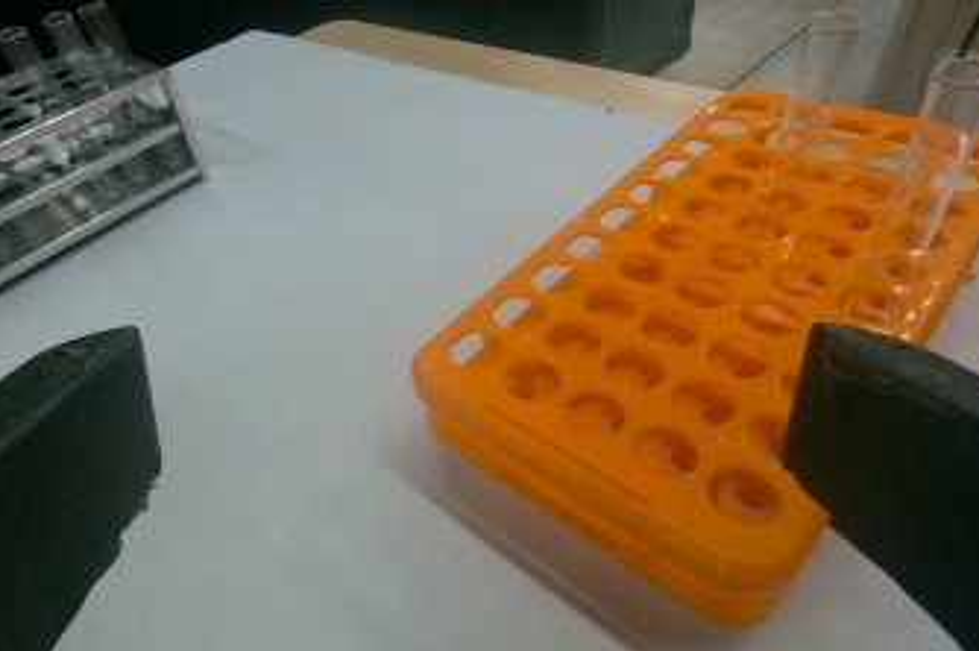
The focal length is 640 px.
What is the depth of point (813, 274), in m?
0.218
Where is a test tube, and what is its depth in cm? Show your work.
Position in the image: (965, 80)
Endpoints: (885, 320), (969, 57)
Size in pixels = √((969 − 885)² + (320 − 57)²) = 276 px
Physical size ≈ 7.5 cm
Distance = focal length × physical size / size in pixels = 640 × 7.5 / 276 = 17.4 cm
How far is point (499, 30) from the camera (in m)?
1.552
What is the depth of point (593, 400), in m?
0.192
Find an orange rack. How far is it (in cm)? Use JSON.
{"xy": [605, 379], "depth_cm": 19.5}
